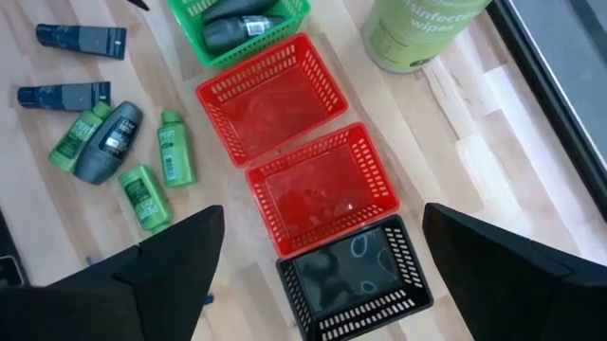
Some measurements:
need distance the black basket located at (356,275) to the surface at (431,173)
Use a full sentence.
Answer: Measured in 3D, the distance from the black basket located at (356,275) to the surface at (431,173) is 16.9cm.
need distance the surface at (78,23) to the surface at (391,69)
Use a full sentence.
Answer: Measured in 3D, the distance from the surface at (78,23) to the surface at (391,69) is 44.2cm.
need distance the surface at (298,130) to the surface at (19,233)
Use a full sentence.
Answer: Measured in 3D, the distance from the surface at (298,130) to the surface at (19,233) is 38.8cm.
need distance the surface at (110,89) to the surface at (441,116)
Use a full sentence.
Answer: Measured in 3D, the distance from the surface at (110,89) to the surface at (441,116) is 45.8cm.
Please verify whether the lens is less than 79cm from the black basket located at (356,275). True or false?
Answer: true
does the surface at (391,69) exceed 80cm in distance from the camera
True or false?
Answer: false
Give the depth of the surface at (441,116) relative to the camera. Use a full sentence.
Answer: From the lens, the surface at (441,116) is about 42.8cm away.
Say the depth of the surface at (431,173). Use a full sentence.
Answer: Seen from the camera, the surface at (431,173) lies at a depth of 42.0cm.
